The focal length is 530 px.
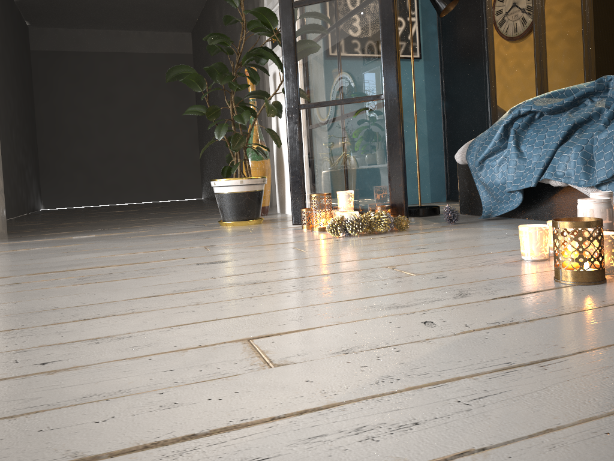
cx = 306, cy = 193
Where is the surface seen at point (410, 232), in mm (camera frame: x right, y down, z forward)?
(464, 169, 2381)

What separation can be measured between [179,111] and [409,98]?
20.2 ft

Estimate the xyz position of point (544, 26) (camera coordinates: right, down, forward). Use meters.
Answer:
(1.78, -1.26, 3.97)

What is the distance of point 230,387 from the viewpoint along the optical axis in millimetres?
704

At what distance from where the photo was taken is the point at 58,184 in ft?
29.1

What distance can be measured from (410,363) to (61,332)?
0.69 meters

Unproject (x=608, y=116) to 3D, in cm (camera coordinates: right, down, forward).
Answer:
(118, -31, 208)

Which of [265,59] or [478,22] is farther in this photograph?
[478,22]

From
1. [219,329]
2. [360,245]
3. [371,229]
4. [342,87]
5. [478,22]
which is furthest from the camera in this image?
[478,22]

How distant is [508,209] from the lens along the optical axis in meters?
2.60

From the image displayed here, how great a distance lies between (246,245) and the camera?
7.35 ft

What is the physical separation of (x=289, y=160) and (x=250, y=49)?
0.92 metres

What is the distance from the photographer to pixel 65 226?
416 centimetres

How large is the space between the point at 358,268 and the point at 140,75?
8.65m

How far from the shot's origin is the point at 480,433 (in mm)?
545

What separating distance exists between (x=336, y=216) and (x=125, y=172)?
746 centimetres

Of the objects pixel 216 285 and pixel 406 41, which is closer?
pixel 216 285

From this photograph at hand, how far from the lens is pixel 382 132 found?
2724mm

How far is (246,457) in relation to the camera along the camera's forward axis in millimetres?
529

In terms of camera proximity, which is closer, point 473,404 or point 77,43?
point 473,404

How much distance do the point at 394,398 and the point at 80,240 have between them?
8.76ft

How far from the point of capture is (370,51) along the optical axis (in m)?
2.73

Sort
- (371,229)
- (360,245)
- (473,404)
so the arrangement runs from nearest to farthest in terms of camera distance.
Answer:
(473,404)
(360,245)
(371,229)
